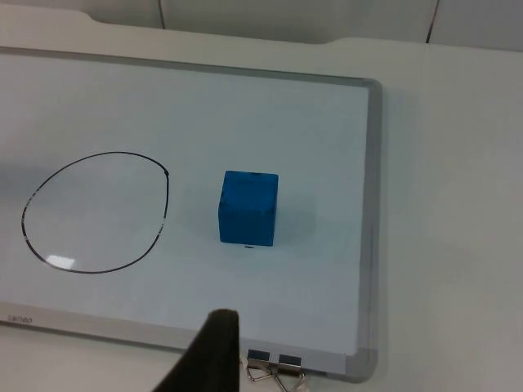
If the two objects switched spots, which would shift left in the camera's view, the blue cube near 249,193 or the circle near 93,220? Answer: The blue cube
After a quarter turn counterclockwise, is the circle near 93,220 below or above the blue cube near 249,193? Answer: Below
